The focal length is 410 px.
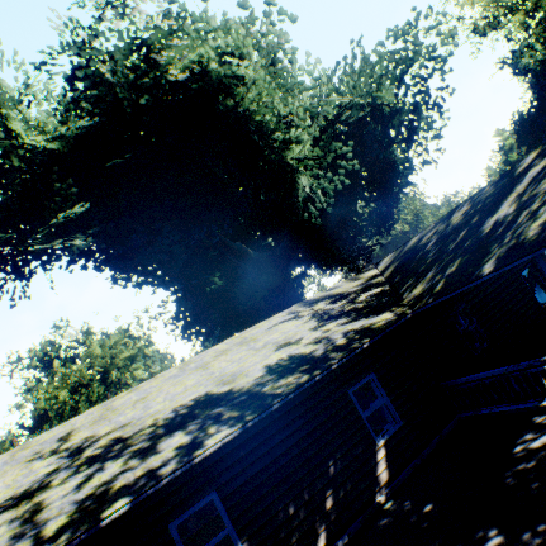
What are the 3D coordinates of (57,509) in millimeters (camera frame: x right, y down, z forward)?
(-3729, 4150, 7933)

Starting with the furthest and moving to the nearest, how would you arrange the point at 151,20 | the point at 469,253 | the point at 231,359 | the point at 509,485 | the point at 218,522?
the point at 151,20 → the point at 218,522 → the point at 231,359 → the point at 469,253 → the point at 509,485

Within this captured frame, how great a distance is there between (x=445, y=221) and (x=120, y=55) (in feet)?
54.9

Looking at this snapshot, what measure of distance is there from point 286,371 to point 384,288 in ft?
20.0

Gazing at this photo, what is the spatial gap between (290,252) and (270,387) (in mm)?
16150

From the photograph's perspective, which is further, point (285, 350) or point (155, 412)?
point (285, 350)

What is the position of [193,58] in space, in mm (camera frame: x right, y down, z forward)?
(-3473, -9553, 18006)

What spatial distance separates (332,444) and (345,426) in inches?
22.3

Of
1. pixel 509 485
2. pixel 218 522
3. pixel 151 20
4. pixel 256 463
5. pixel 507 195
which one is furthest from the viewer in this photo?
pixel 151 20

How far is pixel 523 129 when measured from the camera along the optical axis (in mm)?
68957

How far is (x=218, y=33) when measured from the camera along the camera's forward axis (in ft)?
54.5

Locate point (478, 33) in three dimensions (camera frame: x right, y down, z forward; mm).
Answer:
(16086, -18765, 29021)

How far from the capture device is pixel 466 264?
1014 cm

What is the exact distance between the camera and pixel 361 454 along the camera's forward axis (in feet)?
34.1

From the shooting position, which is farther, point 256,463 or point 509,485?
point 256,463

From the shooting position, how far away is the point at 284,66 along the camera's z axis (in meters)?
20.0

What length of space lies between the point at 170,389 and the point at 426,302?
7.68 meters

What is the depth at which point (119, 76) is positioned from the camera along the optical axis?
66.2ft

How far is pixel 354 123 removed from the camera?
21654mm

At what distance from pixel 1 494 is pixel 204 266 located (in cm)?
1832

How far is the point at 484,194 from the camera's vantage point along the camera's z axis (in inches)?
514

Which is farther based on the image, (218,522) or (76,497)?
(218,522)

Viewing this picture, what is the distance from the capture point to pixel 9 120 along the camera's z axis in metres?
18.0
